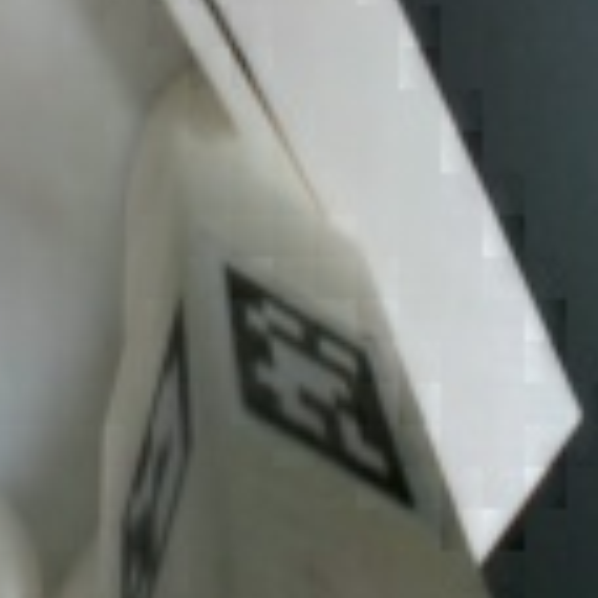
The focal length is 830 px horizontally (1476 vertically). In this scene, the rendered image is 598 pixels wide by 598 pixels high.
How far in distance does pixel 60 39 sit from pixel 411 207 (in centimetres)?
6.2

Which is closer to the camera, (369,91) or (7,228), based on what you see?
(369,91)

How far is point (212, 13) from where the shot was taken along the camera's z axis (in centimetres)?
11.6

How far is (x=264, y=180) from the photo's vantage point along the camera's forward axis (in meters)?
0.12

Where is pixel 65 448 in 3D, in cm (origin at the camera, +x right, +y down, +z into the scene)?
(-4.5, 1.6, 15.8)

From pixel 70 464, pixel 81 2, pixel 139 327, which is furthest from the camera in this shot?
pixel 70 464

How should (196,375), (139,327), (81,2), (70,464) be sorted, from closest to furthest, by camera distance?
(196,375) < (139,327) < (81,2) < (70,464)

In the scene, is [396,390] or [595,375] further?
[595,375]

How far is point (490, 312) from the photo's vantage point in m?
0.14

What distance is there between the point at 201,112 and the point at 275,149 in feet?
0.05

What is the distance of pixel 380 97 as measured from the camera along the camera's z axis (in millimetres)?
122

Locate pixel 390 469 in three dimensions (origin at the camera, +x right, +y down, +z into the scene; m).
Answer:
(0.010, 0.010, 0.091)

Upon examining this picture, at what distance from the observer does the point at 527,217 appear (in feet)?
0.55

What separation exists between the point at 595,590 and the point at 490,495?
0.06 metres

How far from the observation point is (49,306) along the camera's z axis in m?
0.15

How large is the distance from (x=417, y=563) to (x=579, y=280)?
101mm

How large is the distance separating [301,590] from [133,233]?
73mm

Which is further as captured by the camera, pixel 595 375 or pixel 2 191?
pixel 595 375

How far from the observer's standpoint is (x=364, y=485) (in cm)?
8.7

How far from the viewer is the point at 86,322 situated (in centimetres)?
15.3

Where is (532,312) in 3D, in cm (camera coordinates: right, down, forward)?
(3.7, 0.1, 13.7)

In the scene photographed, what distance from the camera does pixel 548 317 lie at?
0.17 metres

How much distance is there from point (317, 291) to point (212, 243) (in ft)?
0.05
